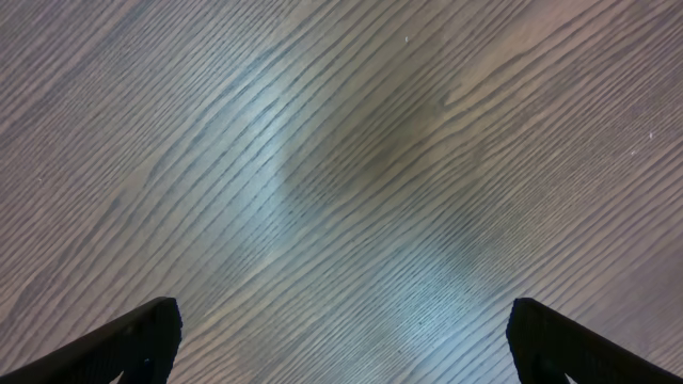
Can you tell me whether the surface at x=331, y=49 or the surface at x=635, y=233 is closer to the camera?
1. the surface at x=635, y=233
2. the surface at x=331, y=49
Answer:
2. the surface at x=331, y=49
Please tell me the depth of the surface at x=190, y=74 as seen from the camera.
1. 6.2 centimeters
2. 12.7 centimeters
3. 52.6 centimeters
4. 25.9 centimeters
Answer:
4. 25.9 centimeters
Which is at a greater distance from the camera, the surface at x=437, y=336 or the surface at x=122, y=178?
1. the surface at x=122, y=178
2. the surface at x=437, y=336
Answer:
2. the surface at x=437, y=336
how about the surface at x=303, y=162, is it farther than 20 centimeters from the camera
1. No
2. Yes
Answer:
2. Yes
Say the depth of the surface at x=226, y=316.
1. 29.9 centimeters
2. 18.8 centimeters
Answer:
1. 29.9 centimeters
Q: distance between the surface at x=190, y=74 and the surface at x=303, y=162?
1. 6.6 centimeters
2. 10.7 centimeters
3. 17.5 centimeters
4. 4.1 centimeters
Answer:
2. 10.7 centimeters
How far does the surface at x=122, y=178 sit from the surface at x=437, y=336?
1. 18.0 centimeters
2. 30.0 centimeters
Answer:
2. 30.0 centimeters
